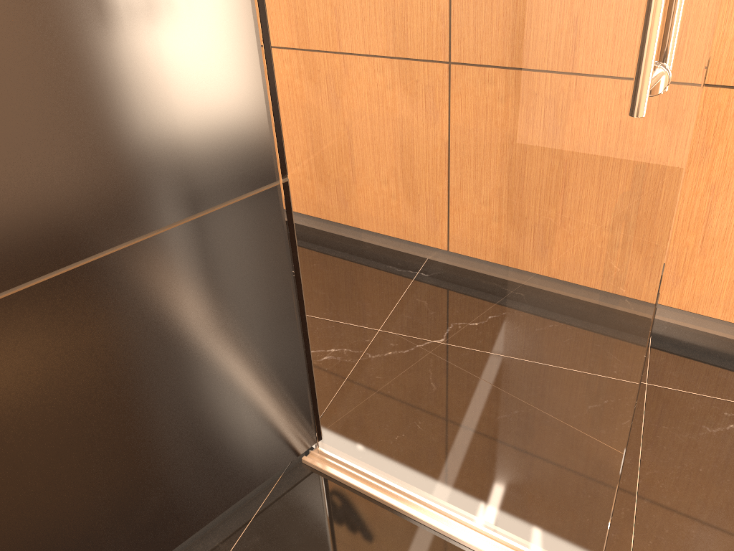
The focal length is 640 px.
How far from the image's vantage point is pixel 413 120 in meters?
1.23

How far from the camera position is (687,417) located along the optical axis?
2062mm

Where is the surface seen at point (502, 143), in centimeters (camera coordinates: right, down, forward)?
(25, -24, 115)

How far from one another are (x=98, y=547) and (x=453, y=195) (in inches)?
45.9

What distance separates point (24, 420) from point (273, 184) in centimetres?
73

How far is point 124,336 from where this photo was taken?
137 centimetres

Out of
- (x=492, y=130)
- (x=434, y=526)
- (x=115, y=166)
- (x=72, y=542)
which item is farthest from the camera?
(x=434, y=526)

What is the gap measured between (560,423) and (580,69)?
0.75 m

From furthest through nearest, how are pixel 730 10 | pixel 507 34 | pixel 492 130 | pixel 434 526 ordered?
pixel 730 10 → pixel 434 526 → pixel 492 130 → pixel 507 34

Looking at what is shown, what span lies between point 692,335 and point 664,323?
0.11 m

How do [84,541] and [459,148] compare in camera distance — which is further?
[84,541]

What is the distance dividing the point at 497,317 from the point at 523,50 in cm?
54

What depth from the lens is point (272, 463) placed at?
186 centimetres

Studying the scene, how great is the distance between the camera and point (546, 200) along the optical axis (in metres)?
1.15

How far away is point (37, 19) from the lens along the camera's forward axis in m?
1.05

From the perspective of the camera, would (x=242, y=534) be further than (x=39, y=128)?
Yes

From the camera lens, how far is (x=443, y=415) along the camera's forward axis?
5.19 ft

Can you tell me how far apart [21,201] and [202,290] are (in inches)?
17.7

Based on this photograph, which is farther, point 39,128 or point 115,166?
point 115,166

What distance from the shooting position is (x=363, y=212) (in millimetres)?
1418

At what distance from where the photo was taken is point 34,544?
1377mm

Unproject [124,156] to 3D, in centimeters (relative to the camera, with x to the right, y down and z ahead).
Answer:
(-47, -23, 123)

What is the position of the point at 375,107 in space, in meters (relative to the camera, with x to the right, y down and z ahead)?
(0.02, -0.34, 1.27)
